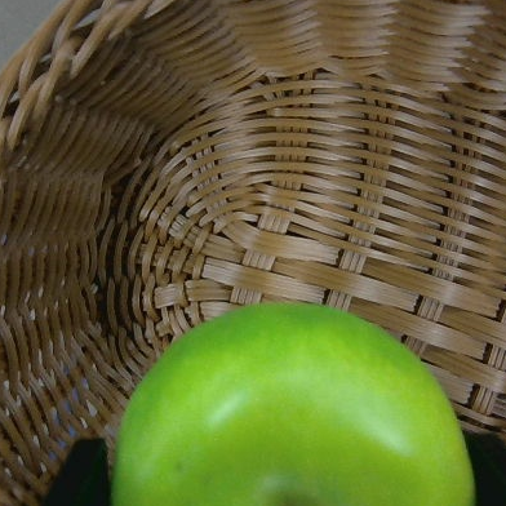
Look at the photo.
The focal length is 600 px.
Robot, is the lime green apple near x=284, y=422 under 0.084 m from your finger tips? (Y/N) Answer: Y.
